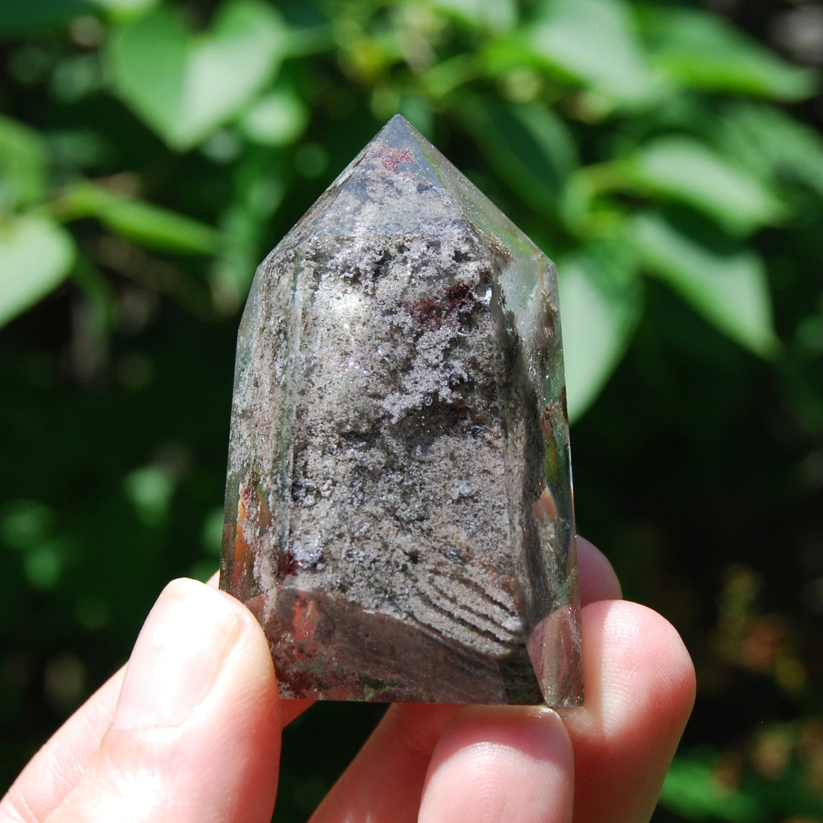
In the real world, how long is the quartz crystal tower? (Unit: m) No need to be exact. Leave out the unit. 0.06
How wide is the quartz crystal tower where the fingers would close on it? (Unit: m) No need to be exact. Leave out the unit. 0.03
